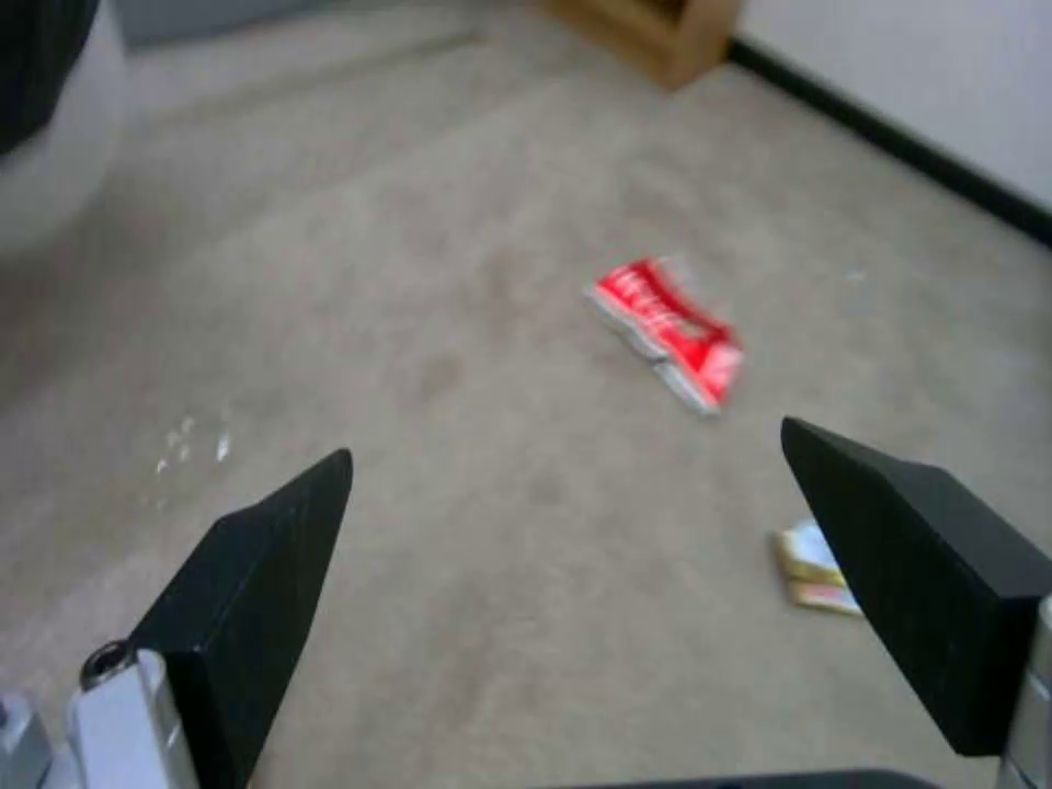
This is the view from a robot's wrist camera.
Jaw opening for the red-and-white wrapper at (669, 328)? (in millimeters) 73 mm
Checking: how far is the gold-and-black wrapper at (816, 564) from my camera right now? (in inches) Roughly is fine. 18 in
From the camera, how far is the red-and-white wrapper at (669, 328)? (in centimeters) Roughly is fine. 57 cm
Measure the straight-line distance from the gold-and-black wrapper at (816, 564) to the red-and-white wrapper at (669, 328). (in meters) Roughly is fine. 0.22 m
